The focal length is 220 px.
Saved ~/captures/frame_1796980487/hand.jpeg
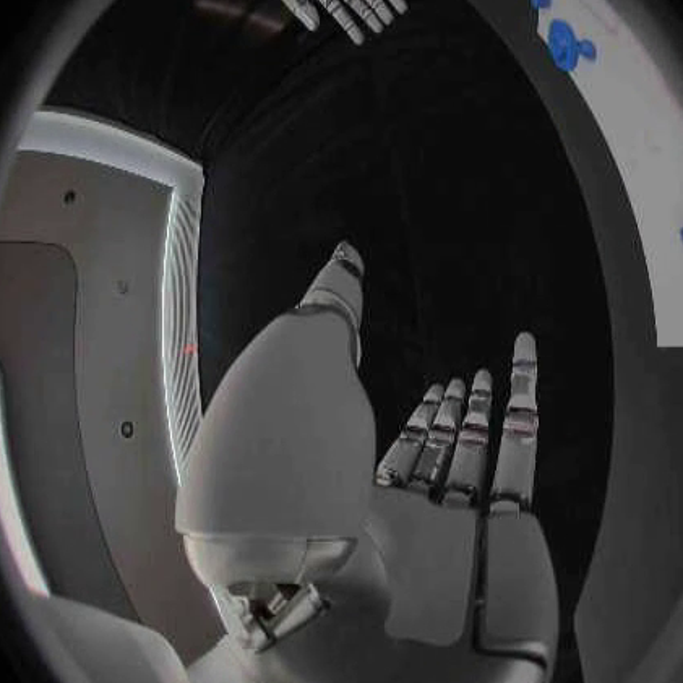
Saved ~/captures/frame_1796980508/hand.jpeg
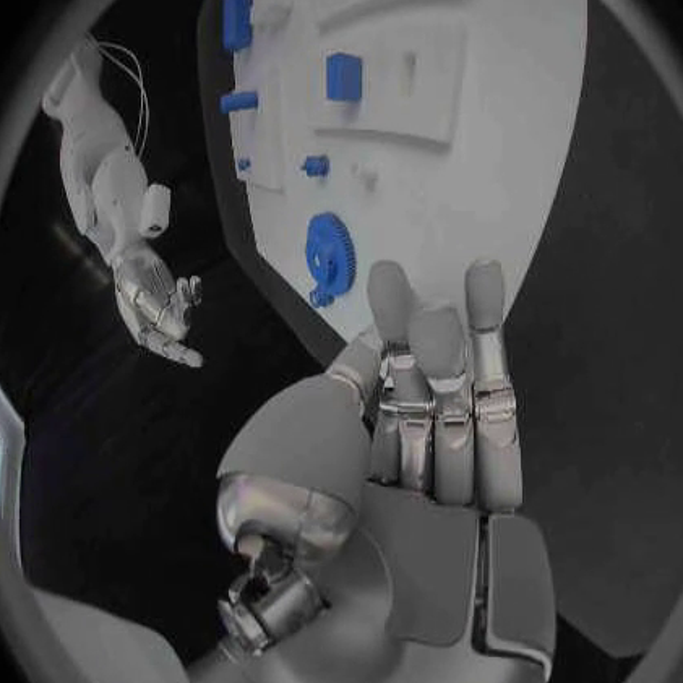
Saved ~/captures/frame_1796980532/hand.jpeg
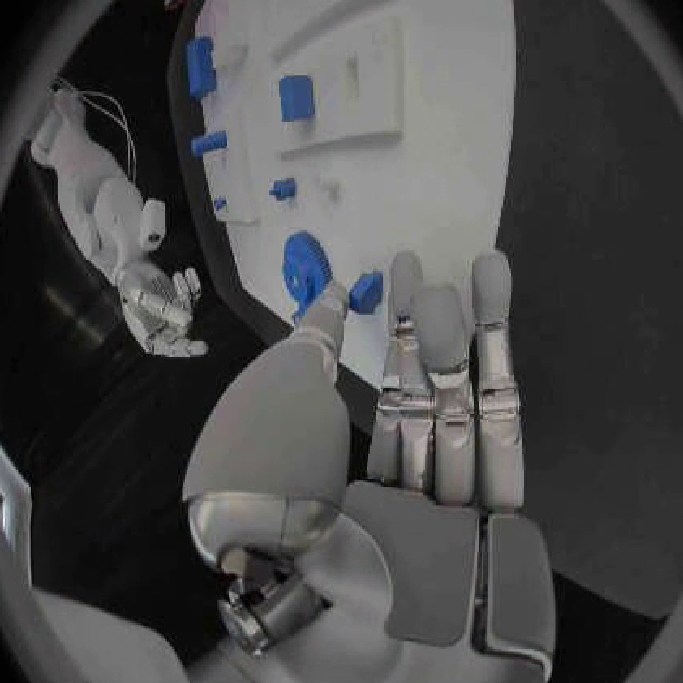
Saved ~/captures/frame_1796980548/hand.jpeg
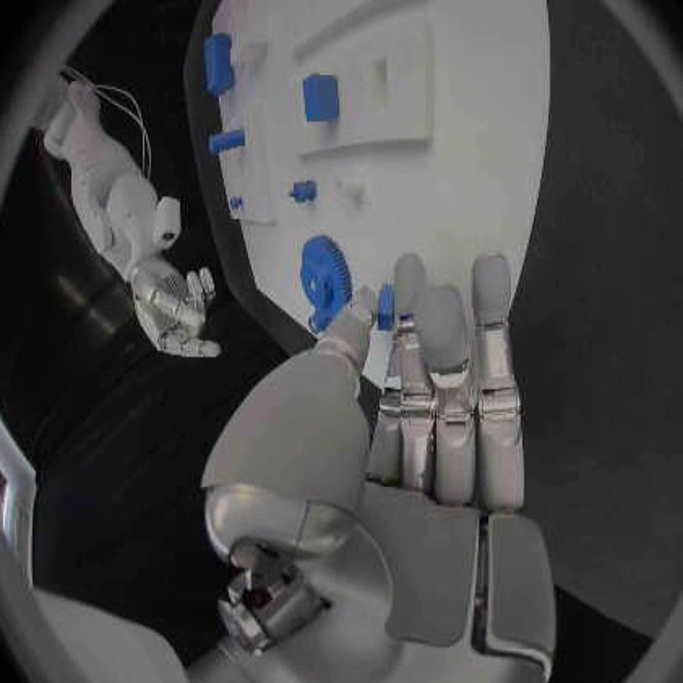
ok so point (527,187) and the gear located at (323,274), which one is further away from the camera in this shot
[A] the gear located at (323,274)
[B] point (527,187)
A
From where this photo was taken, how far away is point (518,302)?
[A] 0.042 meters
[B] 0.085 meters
B
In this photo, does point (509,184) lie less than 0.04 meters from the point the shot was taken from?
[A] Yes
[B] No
B
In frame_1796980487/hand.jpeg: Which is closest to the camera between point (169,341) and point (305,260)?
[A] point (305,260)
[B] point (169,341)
A
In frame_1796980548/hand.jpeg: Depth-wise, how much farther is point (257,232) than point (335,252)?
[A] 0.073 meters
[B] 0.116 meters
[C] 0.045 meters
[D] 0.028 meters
B
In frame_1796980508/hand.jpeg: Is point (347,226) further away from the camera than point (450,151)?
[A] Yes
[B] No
A
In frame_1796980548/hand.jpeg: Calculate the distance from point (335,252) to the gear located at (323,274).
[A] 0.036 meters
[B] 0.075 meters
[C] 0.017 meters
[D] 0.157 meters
C
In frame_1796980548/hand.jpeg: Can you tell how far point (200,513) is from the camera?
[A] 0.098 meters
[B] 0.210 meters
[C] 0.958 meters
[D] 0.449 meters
D
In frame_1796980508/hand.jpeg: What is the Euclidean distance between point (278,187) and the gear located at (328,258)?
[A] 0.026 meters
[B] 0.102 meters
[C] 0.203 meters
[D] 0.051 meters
B
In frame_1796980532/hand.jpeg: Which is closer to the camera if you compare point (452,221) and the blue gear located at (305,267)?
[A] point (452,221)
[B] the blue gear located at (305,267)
A
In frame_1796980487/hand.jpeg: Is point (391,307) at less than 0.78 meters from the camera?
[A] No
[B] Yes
B
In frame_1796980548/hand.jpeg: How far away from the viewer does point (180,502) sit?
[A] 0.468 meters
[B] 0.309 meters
A
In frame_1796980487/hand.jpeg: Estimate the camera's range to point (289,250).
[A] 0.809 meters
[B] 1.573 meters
A
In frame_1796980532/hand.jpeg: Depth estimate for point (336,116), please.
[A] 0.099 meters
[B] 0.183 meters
A
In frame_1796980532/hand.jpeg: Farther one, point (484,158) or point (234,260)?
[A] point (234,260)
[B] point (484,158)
A
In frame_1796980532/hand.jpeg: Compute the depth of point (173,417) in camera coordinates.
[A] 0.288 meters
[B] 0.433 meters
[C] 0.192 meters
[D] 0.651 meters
D
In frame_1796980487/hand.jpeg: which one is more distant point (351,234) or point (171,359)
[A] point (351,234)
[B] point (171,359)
B
